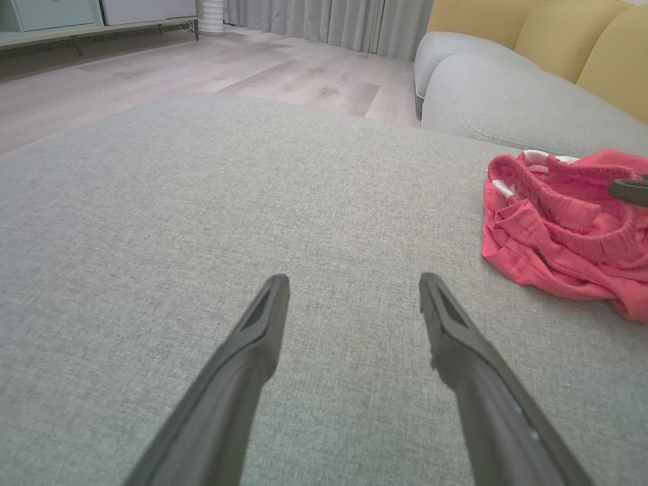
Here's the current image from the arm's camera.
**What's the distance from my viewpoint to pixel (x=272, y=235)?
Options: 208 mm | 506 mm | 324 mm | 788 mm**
208 mm

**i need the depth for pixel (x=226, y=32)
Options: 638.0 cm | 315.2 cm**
315.2 cm

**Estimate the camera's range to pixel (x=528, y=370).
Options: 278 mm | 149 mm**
149 mm

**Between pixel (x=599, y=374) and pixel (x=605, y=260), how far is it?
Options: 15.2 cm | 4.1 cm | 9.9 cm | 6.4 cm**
6.4 cm

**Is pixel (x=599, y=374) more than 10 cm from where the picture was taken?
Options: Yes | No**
Yes

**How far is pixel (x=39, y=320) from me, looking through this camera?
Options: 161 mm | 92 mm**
161 mm

